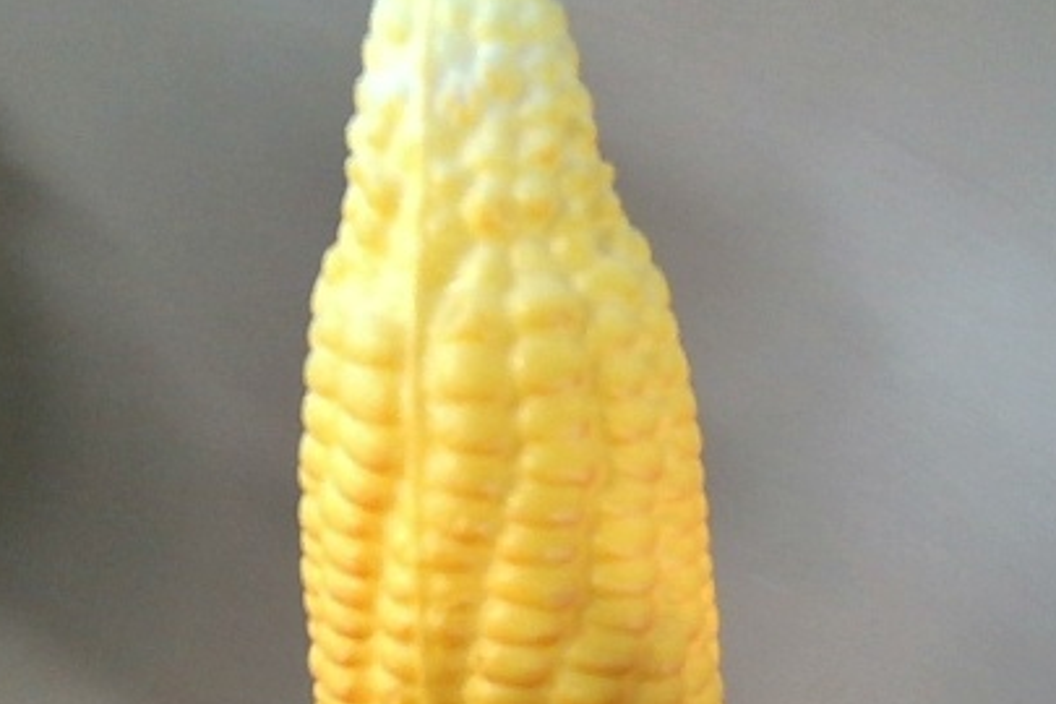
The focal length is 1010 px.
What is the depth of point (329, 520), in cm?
9.1
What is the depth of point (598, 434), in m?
0.09
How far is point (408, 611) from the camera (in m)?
0.09
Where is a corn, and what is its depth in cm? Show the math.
Position in the image: (504, 556)
Opposite edges: (301, 523), (703, 487)
Size in the image = sqrt((703 - 301)**2 + (523 - 487)**2) = 404 px
Physical size ~ 3.8 cm
Distance from the camera = focal length * physical size / size in the image = 1010 * 3.8 / 404 = 9.5 cm
